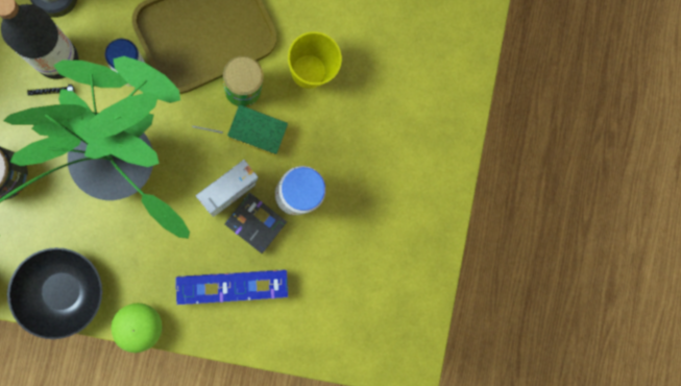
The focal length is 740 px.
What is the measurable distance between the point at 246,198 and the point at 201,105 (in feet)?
0.617

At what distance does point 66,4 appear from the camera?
4.119 feet

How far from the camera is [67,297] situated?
1.255 m

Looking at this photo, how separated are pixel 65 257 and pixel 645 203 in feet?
5.236

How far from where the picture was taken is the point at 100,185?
1.161 metres

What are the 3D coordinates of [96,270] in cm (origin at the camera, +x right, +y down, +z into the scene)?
(-40.7, 13.0, 122.4)

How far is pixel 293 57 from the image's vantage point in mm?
1299

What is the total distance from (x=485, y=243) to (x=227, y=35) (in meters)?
1.030

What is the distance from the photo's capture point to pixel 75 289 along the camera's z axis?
4.125 ft

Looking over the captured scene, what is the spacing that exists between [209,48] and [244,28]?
0.243 feet

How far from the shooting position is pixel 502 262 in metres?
2.046

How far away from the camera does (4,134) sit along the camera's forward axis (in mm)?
1260

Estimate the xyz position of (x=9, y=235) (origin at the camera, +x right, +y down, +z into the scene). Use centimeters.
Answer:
(-56.6, 7.2, 125.1)

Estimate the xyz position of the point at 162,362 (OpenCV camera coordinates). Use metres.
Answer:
(-0.460, 0.437, 1.900)

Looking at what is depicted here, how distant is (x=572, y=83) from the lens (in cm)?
210.8

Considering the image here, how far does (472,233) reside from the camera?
80.29 inches
